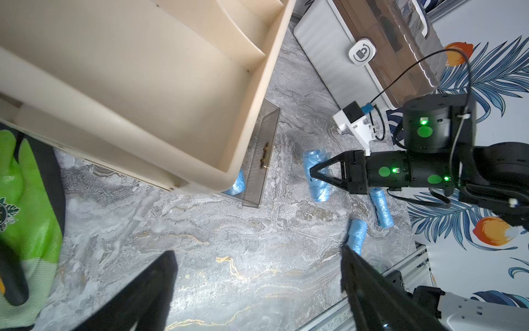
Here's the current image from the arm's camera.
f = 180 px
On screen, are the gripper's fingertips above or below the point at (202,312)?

Above

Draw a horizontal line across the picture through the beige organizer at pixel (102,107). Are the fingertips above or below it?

Below

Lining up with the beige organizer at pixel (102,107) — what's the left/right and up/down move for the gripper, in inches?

Left 3 inches, then up 3 inches

